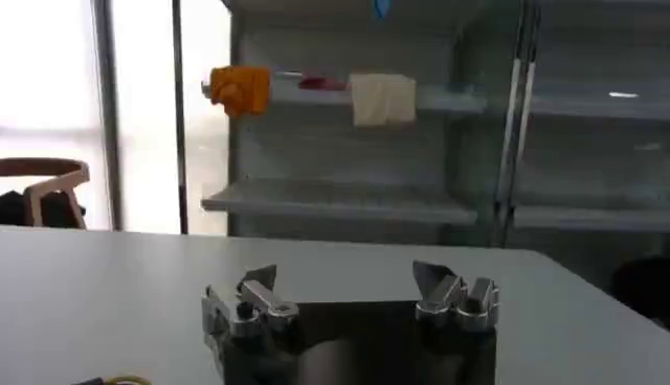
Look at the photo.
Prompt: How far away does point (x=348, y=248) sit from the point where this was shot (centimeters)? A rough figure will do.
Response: ~58 centimeters

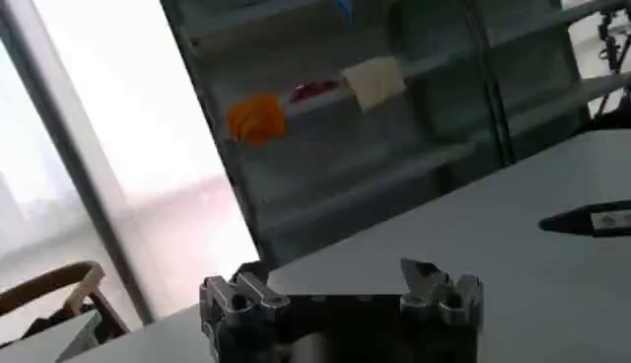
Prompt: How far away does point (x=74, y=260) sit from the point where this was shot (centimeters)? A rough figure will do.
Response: ~159 centimeters

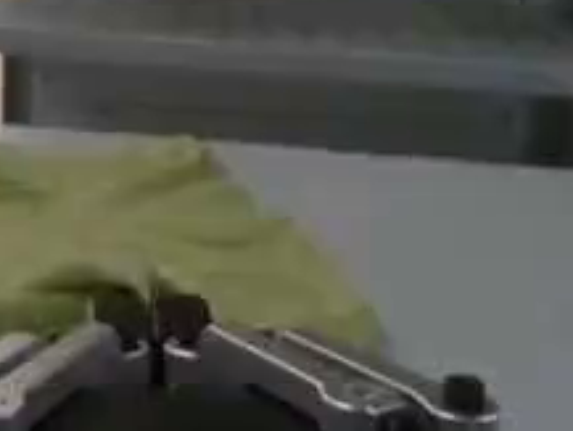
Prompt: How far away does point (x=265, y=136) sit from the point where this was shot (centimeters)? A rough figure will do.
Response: ~156 centimeters

